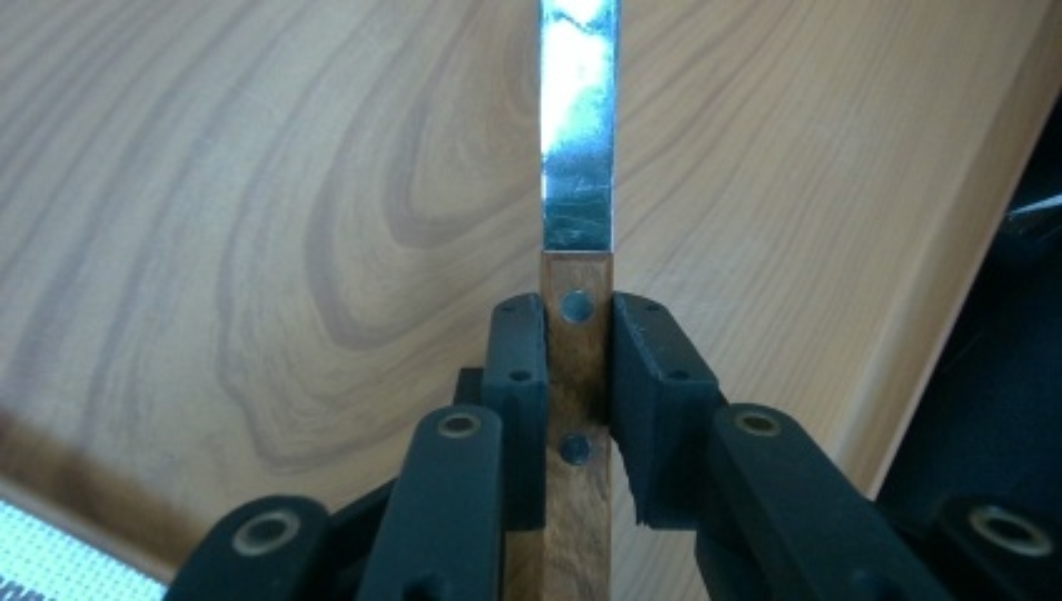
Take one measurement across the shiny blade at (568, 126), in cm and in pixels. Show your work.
Real size ≈ 1.2 cm
Edges: (542, 126), (614, 126)
Apparent size = 614 − 542 = 72 px
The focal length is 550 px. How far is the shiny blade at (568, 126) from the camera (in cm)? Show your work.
Depth = focal length × real size / apparent size = 550 × 1.2 / 72 = 9.2 cm
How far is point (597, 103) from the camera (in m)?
0.089
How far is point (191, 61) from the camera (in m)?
0.113
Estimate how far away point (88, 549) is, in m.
0.106
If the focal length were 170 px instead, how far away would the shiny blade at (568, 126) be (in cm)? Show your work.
Depth = focal length × real size / apparent size = 170 × 1.2 / 72 = 2.8 cm
